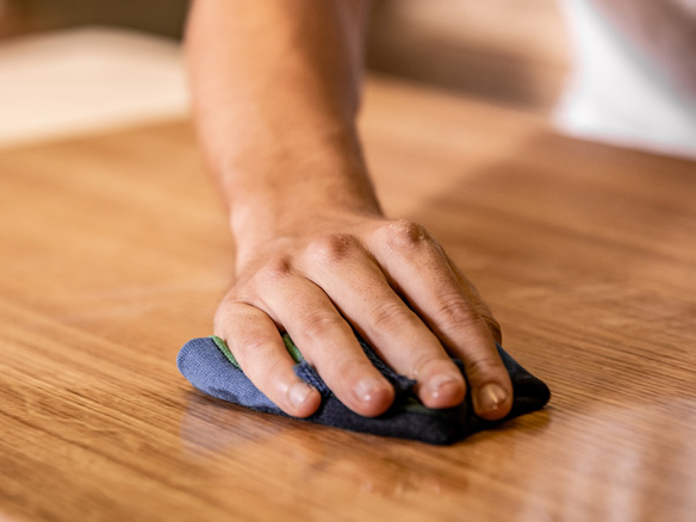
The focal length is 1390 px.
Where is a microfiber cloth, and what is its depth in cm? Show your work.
Pixel: (334, 412)
Endpoints: (180, 370), (541, 405)
Size in the image = √((541 − 180)² + (405 − 370)²) = 363 px
Physical size ≈ 12.5 cm
Depth = focal length × physical size / size in the image = 1390 × 12.5 / 363 = 47.9 cm
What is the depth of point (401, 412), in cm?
46.4
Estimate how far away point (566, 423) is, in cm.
48.0
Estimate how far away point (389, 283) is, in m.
0.510
